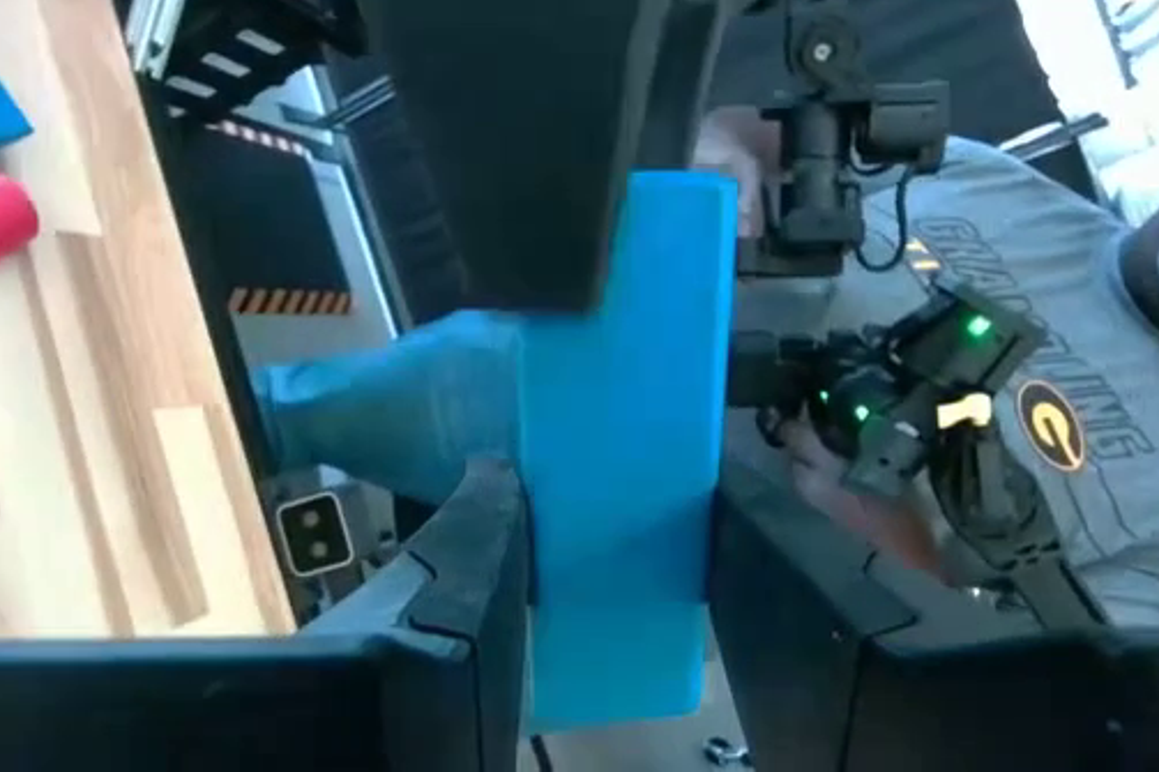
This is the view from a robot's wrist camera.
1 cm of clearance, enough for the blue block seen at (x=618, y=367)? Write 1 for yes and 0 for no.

0

